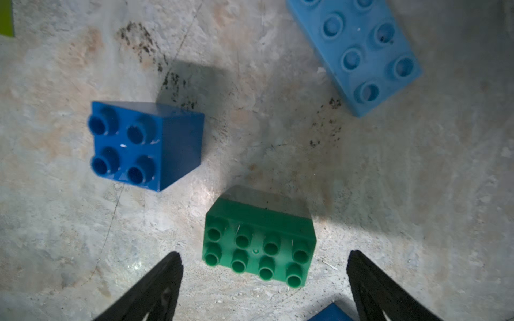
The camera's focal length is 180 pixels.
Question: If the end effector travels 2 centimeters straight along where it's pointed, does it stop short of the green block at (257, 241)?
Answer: nope

